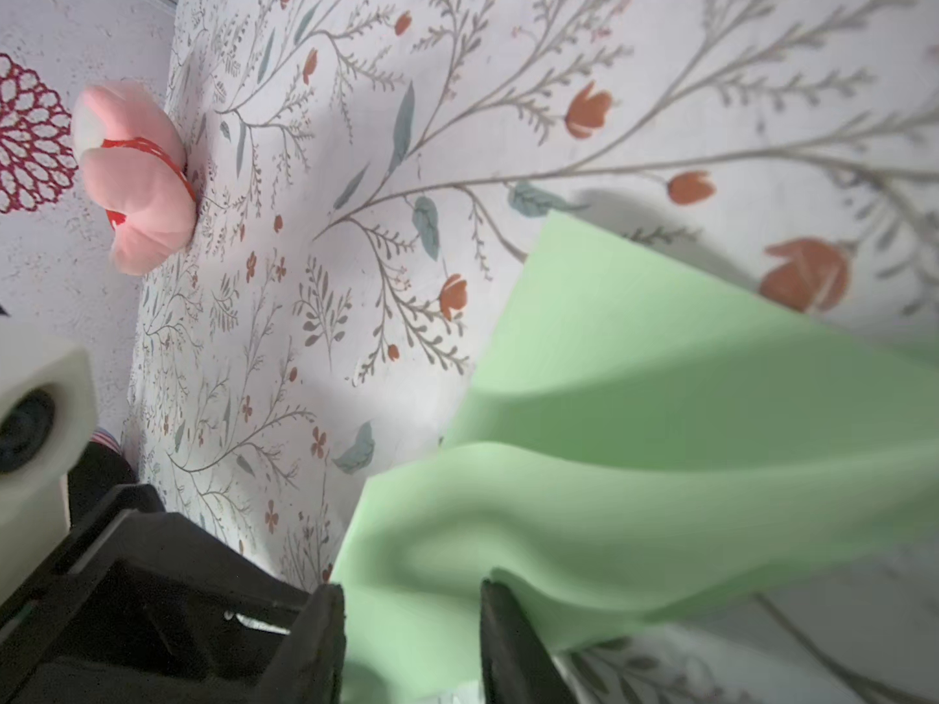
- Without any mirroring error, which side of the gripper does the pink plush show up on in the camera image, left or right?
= left
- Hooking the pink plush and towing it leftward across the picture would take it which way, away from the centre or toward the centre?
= away from the centre
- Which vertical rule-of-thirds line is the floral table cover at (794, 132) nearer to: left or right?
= right
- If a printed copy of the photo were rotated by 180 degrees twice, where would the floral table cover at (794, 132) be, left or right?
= right
